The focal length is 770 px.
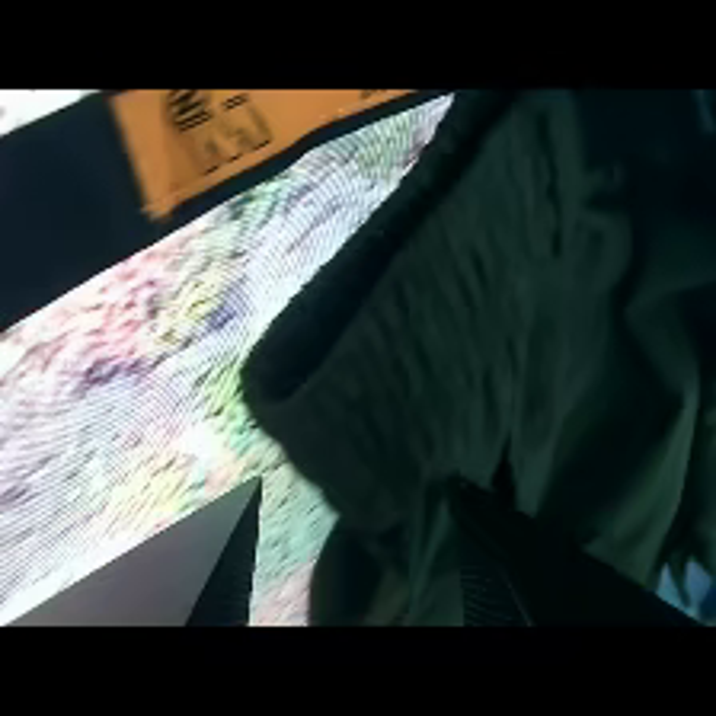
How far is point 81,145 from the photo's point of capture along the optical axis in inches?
4.37

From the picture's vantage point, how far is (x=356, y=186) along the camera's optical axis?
6.23 inches

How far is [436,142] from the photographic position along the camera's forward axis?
0.565 feet

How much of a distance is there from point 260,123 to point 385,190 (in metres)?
0.040

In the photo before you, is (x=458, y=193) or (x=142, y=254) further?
(x=458, y=193)

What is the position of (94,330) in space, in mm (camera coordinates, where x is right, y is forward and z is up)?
(-40, 125, 7)

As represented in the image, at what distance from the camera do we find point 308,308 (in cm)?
16.0

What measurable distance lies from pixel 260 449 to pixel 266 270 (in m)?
0.040

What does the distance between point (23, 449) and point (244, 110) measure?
0.220 feet

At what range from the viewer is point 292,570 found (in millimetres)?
189

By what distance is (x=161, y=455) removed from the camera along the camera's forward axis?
0.474 feet

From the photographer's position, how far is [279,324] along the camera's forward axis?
0.156 m

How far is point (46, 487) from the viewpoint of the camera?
0.129 m

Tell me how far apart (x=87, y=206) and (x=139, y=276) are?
16 millimetres

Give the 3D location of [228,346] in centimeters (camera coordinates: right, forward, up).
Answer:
(-2.1, 14.7, 0.5)

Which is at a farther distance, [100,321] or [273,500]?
[273,500]

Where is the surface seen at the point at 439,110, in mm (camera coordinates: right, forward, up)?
(23, 170, 58)

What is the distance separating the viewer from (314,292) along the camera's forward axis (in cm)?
16.0

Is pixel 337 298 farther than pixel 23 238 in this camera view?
Yes
